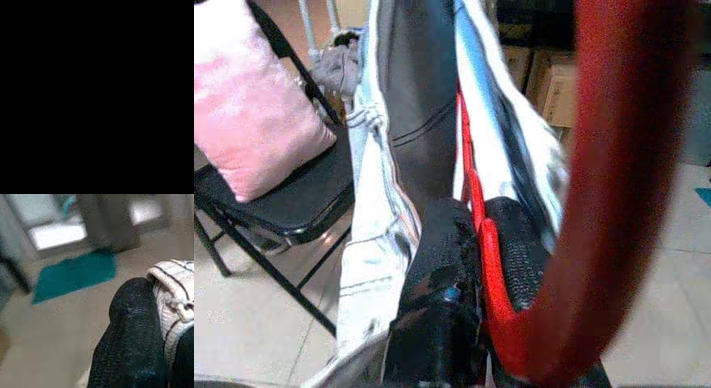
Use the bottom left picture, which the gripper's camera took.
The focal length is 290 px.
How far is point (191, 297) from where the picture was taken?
Looks like 6.8cm.
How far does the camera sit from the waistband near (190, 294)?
The camera is 6.9cm from the waistband near (190, 294).
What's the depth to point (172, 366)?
About 6.5cm from the camera.
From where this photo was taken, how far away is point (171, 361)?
About 6.5cm from the camera.
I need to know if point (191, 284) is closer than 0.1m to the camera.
Yes
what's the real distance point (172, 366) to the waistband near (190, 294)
Best guess: 1.8cm.
